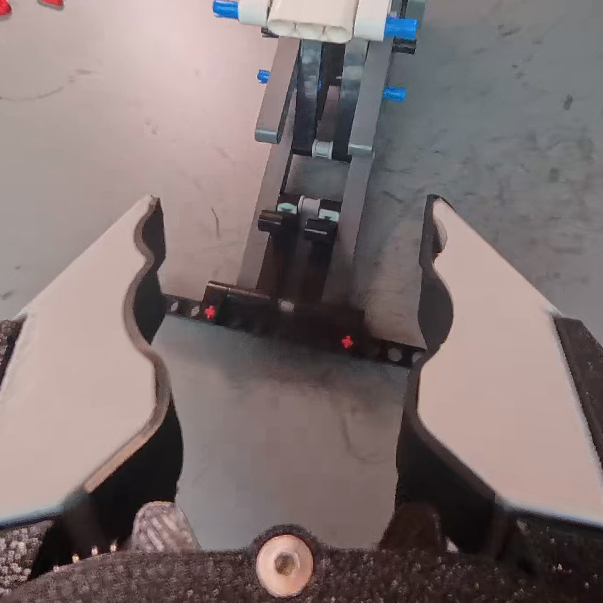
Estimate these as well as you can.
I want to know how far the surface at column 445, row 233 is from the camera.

Approx. 4.6 inches.

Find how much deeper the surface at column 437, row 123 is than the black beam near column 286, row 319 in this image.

Approx. 1.3 inches.

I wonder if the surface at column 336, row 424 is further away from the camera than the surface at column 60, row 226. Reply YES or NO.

NO.

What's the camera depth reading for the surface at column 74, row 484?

Approx. 2.6 inches.

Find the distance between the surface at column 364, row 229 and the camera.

Approx. 7.5 inches.

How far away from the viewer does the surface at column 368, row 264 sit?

Approx. 7.3 inches.

